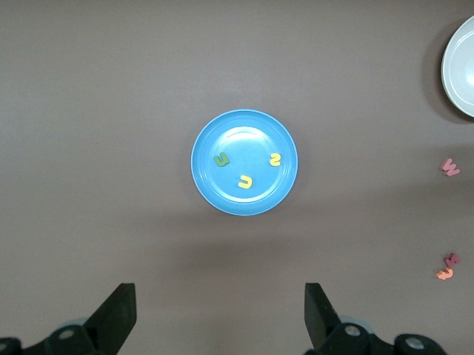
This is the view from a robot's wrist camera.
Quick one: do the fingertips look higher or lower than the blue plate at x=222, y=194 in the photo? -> lower
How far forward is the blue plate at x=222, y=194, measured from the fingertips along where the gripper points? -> ~390 mm
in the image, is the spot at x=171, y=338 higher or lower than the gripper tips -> lower
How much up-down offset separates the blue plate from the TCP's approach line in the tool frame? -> 1 mm up
